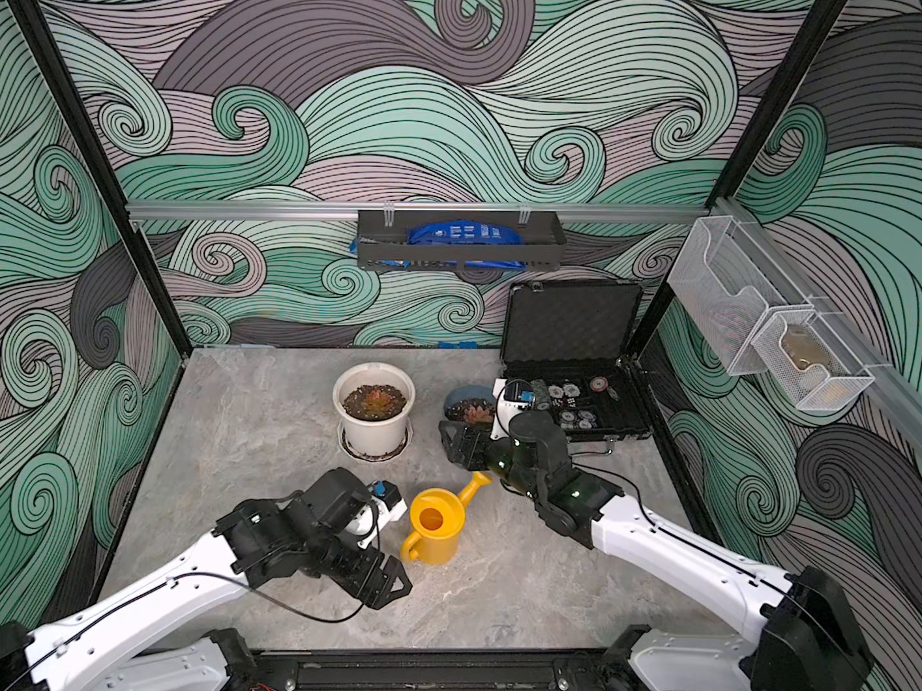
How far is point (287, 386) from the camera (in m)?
1.154
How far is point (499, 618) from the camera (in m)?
0.816
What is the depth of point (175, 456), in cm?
102.6
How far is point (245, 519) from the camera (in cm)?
50.5
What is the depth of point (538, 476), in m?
0.598
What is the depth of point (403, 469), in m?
1.008
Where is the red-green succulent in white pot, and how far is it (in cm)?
(369, 402), 97.9 cm
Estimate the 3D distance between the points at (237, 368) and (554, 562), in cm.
84.5
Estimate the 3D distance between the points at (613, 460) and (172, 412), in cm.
99.9
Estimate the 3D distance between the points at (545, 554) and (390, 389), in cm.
44.6
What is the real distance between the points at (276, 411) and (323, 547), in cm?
58.2
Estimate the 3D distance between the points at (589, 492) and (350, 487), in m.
0.297
